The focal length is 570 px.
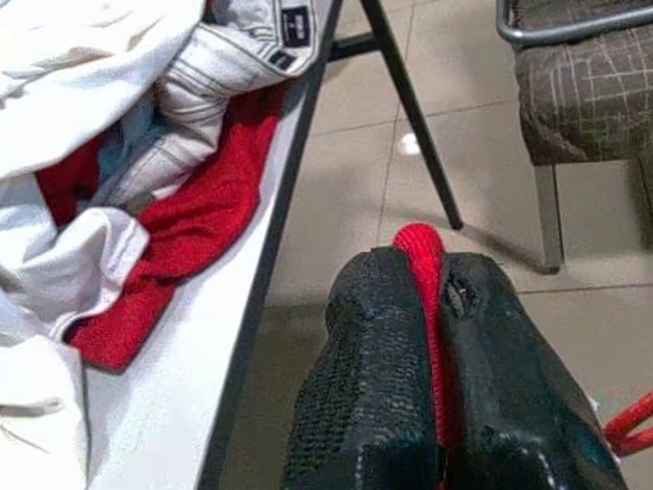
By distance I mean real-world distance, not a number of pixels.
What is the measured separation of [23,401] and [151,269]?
3.69 inches

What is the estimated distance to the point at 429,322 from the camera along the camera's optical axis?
81 mm

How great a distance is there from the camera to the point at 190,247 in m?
0.36

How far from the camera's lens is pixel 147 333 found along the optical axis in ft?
1.11

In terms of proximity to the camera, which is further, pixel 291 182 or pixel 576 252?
pixel 576 252

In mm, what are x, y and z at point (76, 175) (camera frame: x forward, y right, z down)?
(368, -153, -43)

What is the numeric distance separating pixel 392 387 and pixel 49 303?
323 mm

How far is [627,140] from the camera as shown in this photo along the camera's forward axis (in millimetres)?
773

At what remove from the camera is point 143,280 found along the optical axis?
0.35 metres

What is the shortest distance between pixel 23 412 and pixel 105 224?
0.360 ft

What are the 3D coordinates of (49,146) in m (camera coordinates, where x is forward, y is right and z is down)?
(0.325, -0.150, -0.054)

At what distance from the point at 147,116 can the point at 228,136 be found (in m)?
0.06

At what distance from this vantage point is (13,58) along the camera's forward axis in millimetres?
341

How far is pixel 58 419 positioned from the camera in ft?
1.05

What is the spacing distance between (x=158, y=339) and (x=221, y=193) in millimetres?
97

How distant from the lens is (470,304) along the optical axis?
0.07m

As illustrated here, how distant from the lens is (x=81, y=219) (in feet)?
1.13

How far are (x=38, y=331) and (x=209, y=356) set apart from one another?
0.349 feet

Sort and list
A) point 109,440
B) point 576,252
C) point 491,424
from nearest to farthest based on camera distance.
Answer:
point 491,424, point 109,440, point 576,252

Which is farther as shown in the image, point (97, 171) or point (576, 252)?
point (576, 252)

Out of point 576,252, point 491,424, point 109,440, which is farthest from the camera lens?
point 576,252

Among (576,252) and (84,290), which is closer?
(84,290)

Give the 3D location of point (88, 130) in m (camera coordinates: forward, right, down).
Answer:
(0.338, -0.134, -0.065)
